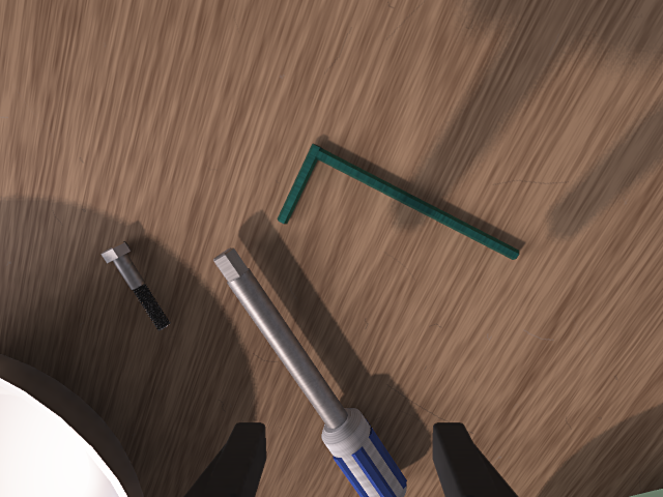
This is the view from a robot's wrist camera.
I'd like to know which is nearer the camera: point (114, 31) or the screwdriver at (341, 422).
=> Point (114, 31)
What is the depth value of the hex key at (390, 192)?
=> 14.9cm
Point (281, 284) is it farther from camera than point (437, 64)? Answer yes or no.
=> Yes
